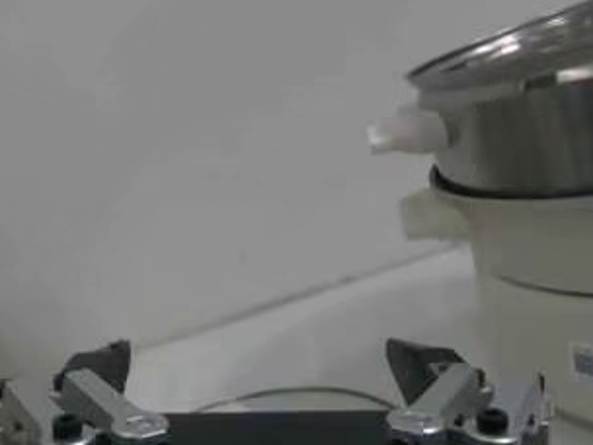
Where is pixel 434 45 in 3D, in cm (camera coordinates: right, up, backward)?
(14.3, 18.7, -69.1)

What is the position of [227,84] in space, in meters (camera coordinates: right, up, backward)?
(-0.076, 0.148, -0.681)

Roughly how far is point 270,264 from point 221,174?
116 mm

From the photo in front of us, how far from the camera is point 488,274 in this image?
0.412 m

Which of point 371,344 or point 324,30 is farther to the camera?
point 324,30

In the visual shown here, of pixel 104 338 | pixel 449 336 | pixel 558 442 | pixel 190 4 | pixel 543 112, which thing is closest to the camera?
pixel 543 112

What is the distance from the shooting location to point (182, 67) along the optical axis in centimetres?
67.3

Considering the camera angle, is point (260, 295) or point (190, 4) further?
point (260, 295)

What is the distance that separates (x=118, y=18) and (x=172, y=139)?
0.140 m

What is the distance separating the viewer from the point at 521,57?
31.8 centimetres

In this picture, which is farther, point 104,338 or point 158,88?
point 104,338

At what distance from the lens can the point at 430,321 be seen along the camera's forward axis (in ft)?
1.934

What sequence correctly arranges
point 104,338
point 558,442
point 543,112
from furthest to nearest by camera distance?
point 104,338
point 558,442
point 543,112

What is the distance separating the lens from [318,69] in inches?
27.01

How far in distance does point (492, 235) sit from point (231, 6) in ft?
1.342

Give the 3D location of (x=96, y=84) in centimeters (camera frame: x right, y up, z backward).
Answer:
(-21.7, 14.8, -66.9)

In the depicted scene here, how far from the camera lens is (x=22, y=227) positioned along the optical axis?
0.696 m

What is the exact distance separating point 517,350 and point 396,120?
0.512 feet

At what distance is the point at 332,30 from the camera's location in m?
0.678

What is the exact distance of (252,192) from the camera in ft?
2.332

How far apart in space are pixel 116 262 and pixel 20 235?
113 millimetres

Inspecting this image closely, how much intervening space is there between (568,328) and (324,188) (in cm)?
38.6

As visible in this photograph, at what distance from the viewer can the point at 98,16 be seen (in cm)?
65.3
